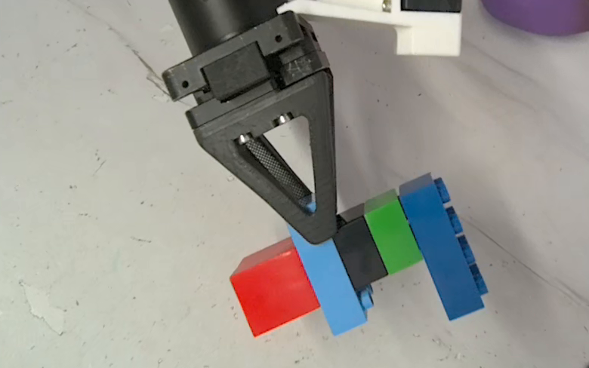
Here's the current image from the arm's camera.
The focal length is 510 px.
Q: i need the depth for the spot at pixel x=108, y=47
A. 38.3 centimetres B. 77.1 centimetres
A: A
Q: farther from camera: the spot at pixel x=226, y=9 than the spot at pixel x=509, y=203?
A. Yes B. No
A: B
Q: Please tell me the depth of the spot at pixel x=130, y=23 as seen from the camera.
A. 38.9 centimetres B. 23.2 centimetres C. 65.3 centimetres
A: A
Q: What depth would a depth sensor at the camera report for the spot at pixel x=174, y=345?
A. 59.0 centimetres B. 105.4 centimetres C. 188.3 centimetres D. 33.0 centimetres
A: D
